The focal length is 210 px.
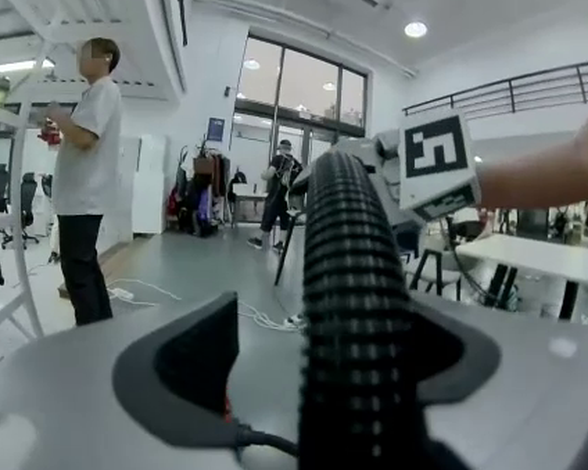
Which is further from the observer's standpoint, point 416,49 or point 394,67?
point 394,67

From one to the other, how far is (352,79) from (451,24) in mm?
2921

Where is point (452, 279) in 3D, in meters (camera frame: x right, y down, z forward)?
(1.048, 0.345, 1.204)

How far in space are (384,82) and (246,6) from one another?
4119mm

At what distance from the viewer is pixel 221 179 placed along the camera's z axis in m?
3.583

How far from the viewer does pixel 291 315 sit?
157.3 cm

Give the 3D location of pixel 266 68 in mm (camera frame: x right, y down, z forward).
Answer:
(-689, -3704, 3756)

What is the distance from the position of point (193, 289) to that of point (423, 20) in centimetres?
648.2

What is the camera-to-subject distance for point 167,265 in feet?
7.297

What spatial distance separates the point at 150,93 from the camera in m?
2.944

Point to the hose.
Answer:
[346,250]

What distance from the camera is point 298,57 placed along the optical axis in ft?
12.827

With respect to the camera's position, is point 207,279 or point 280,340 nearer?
point 280,340

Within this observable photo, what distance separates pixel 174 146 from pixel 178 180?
744mm

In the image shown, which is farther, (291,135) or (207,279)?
(291,135)

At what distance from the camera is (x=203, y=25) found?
9.259 ft

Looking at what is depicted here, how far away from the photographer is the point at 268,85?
3884 millimetres

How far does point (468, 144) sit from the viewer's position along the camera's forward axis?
0.116m
